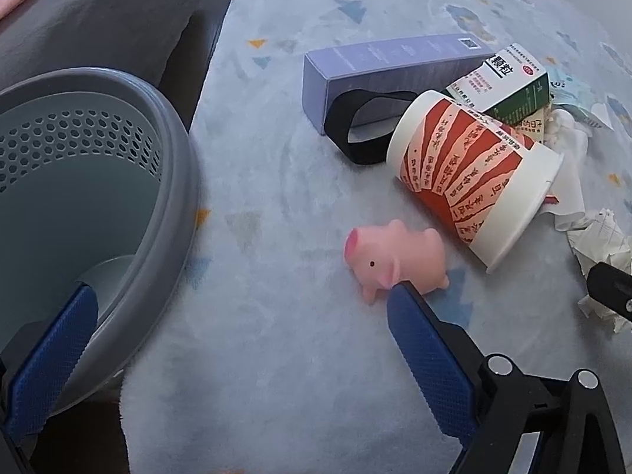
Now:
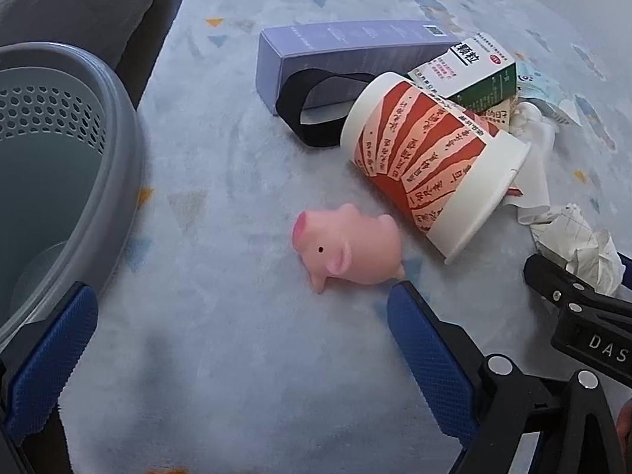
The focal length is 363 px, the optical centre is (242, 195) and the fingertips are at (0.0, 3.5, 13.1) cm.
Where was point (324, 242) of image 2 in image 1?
[375, 256]
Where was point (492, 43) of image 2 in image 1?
[524, 53]
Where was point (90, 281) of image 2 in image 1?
[154, 299]
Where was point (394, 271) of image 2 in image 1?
[440, 282]
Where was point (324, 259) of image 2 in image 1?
[375, 272]
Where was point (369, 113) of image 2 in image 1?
[413, 131]
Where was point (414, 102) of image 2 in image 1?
[454, 119]
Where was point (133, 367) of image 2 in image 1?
[195, 378]
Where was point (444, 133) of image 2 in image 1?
[483, 148]
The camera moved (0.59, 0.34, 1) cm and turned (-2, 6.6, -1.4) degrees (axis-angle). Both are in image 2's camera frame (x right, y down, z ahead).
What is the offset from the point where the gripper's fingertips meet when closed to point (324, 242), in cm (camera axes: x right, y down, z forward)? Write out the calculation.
Same point in image 1: (375, 256)
Lens distortion: small
Without the rotation = (375, 256) rotated by (2, -6.6, 1.4) degrees = (327, 244)
Parallax in x = 327 - 324 = 3 px, too small to triangulate
Estimated depth ≈ 14.0 cm
Right of the camera = (x - centre x) · depth / focal length = (324 - 242) · 14.0 / 363 = 3.2 cm
Down from the camera = (y - centre y) · depth / focal length = (242 - 195) · 14.0 / 363 = 1.8 cm
From the fingertips = (right, down, depth) - fingertips = (3.2, 1.8, 14.0) - (0.0, 3.5, 13.1) = (3.2, -1.7, 0.9) cm
Would the fingertips close on that exact spot? maybe
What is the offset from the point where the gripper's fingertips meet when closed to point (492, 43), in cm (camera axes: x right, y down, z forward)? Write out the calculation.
Same point in image 1: (524, 53)
Lens distortion: too large to triangulate
Estimated depth ≈ 17.6 cm
Right of the camera ≈ 16.0 cm
Down from the camera ≈ -9.7 cm
From the fingertips = (right, down, depth) - fingertips = (16.0, -9.7, 17.6) - (0.0, 3.5, 13.1) = (16.0, -13.2, 4.5) cm
Would the fingertips close on that exact spot? no
